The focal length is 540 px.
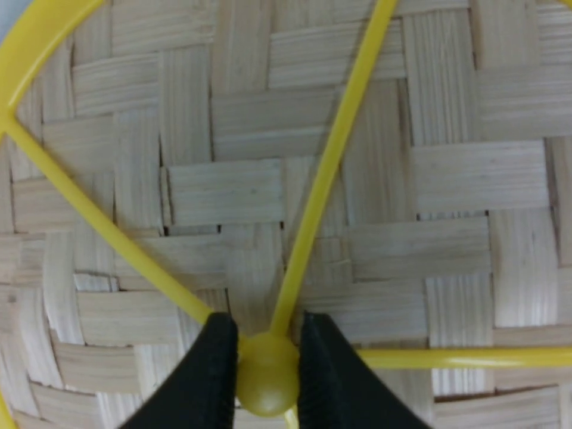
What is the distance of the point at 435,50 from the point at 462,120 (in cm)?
1.6

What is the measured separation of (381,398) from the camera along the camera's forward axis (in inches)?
3.25

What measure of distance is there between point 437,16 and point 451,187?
0.118ft

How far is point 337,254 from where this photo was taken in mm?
130

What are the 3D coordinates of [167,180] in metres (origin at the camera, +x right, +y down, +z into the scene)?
(-0.030, -0.009, 0.135)

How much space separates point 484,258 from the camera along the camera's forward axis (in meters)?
0.117

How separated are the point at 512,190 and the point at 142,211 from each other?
0.087 m

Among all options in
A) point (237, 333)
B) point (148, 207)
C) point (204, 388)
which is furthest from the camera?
point (148, 207)

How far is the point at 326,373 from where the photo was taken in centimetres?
9.1

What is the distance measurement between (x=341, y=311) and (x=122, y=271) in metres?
0.058

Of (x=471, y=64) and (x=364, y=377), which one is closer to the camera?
(x=364, y=377)

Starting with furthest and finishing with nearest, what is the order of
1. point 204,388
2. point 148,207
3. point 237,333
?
1. point 148,207
2. point 237,333
3. point 204,388

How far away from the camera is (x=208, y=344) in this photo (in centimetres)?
9.8

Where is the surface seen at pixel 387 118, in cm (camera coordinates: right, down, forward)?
(2.3, -2.1, 12.3)

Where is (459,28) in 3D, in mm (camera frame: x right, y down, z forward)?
(36, -39, 116)

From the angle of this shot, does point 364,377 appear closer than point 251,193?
Yes

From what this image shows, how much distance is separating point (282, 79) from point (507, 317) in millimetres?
72

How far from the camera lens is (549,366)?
0.117 m

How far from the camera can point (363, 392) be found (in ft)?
0.275

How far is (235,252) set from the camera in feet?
0.443

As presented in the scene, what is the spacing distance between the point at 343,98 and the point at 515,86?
0.116 ft

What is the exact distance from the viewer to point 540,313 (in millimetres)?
117
